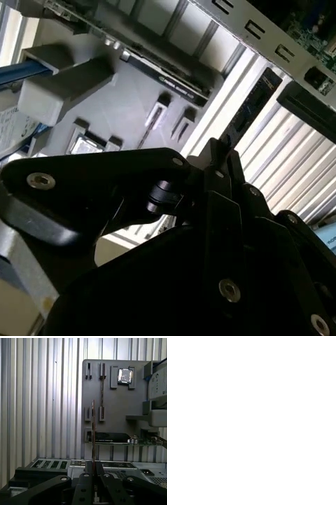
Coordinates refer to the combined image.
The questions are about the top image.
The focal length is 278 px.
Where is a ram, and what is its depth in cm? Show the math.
Position in the image: (256, 105)
Edges: (230, 137), (274, 73)
Apparent size = sqrt((274 - 230)**2 + (137 - 73)**2) = 78 px
Actual size ~ 4.0 cm
Distance = focal length * actual size / apparent size = 278 * 4.0 / 78 = 14.3 cm
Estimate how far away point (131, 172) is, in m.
0.09
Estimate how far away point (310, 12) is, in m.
0.28
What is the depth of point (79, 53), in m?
0.31
